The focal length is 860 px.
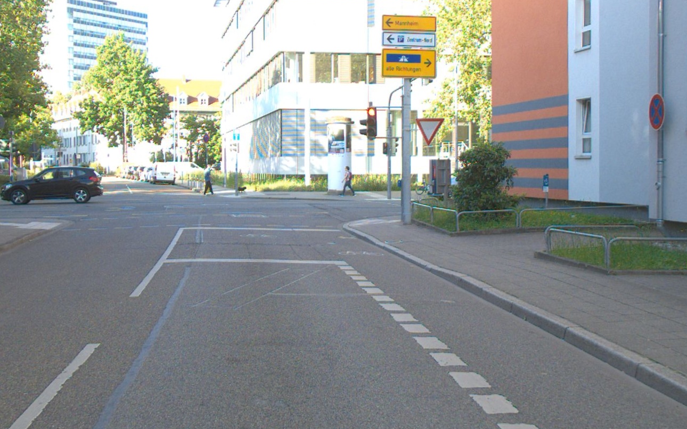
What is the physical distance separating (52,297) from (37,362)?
3.96m

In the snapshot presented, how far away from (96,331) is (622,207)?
14790mm

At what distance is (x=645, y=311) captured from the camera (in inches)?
356

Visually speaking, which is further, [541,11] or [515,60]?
[515,60]

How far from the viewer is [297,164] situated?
58.7 meters

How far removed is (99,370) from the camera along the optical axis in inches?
262

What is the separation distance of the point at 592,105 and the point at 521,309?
14.3 meters

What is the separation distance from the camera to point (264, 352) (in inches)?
288

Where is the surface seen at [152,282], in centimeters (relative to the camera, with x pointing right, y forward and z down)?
(-266, 1190, 90)

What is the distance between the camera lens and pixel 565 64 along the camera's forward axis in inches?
959

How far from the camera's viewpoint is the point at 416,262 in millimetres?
15400

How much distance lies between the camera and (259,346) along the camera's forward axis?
7.60 m

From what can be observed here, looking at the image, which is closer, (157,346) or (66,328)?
(157,346)

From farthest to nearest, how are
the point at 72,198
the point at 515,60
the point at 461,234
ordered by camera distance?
1. the point at 72,198
2. the point at 515,60
3. the point at 461,234

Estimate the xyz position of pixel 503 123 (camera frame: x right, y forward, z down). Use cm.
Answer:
(529, 2866, -289)

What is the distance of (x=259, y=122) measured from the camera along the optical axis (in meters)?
70.7

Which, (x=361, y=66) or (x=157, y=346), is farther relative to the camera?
(x=361, y=66)

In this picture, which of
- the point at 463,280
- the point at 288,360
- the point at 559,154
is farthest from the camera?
the point at 559,154

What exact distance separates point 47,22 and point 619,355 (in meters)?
43.5

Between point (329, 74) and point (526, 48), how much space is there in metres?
37.8

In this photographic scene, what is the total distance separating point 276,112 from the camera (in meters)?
60.4

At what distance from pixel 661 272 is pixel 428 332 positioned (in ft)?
15.7

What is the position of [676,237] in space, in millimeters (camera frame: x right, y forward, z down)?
(5673, 14954, 364)
